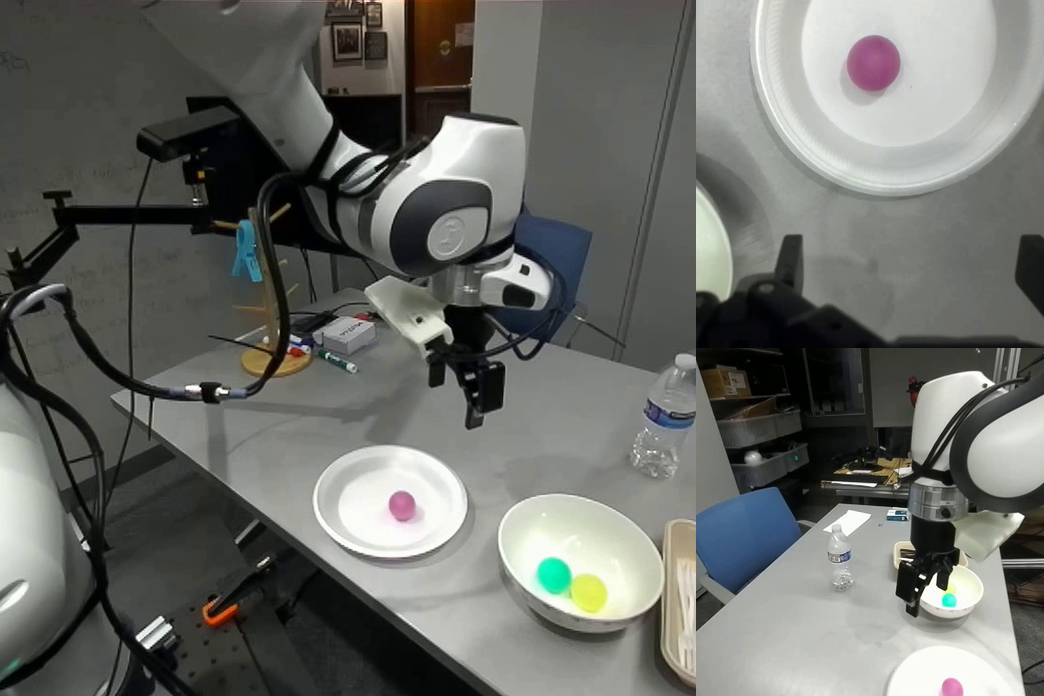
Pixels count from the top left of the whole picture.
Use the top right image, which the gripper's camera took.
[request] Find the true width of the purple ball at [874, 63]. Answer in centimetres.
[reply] 3.8
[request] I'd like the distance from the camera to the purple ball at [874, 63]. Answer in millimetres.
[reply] 278
